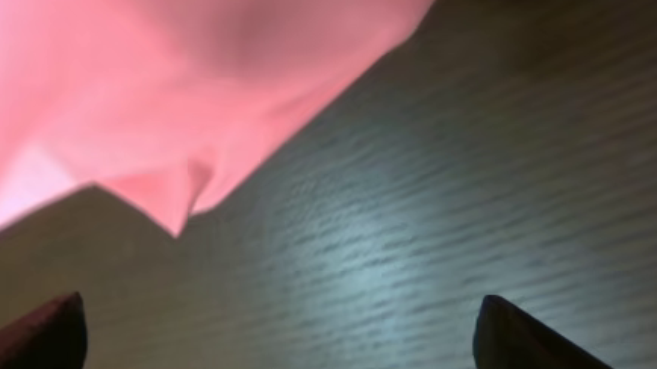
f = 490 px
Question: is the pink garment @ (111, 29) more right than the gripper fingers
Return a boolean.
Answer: false

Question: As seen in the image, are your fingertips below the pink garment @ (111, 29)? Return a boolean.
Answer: true

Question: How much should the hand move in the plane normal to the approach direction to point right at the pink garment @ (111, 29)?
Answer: left by 2.2 inches, up by 1.7 inches

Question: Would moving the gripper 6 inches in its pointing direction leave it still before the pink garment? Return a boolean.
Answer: false

